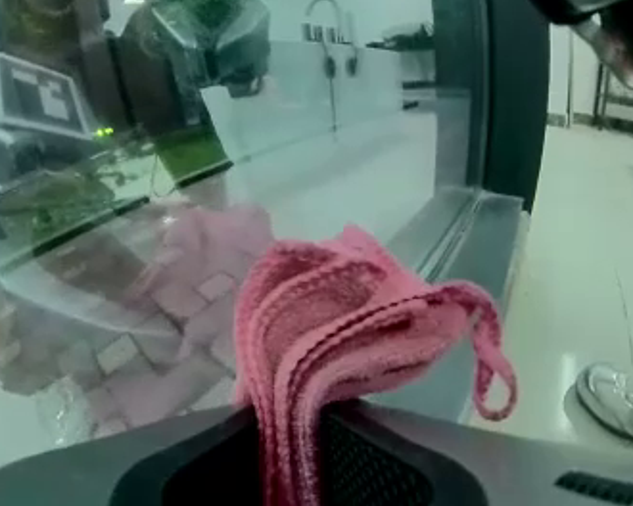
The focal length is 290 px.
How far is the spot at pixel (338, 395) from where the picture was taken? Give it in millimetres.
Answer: 93
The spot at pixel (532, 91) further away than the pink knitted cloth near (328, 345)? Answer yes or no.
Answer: Yes
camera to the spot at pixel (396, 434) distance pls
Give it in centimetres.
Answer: 6.9
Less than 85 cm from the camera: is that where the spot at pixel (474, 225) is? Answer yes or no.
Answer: Yes
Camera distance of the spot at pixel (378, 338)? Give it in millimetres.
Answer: 102
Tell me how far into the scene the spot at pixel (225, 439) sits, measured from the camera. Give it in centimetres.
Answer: 6.9
